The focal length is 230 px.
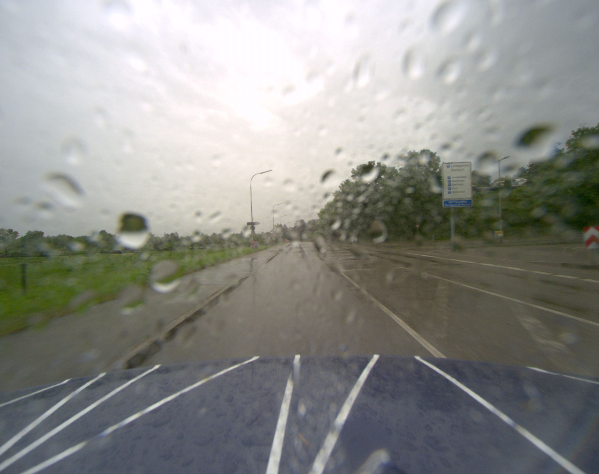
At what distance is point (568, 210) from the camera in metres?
30.9

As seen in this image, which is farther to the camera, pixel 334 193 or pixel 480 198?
pixel 334 193

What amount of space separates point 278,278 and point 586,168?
42.5 meters

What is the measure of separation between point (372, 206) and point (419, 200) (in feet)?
37.1

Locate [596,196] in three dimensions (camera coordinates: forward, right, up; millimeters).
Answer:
(30518, 38564, 5219)

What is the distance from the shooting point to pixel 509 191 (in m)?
44.6

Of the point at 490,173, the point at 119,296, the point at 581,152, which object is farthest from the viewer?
the point at 581,152

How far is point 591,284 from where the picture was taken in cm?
648

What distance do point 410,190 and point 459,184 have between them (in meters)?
23.8

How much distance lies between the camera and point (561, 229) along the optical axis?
108ft

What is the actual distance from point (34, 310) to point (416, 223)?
4902cm

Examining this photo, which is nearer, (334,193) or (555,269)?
(555,269)

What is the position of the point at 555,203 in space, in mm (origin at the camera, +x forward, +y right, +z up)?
(32027, 34841, 4573)

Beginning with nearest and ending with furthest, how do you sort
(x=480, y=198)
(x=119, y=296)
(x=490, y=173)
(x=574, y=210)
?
1. (x=119, y=296)
2. (x=490, y=173)
3. (x=574, y=210)
4. (x=480, y=198)

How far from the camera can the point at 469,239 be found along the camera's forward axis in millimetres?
35686

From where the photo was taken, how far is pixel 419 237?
41.6 meters

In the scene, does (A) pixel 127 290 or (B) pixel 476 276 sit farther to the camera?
(B) pixel 476 276

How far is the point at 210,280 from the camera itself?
8.90 m

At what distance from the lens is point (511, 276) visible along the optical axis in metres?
8.04

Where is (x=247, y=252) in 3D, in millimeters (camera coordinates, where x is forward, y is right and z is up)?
(21739, -4909, -1427)

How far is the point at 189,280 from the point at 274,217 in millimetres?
39985

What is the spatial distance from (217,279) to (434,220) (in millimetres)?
46435

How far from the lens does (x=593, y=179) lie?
28.0 m
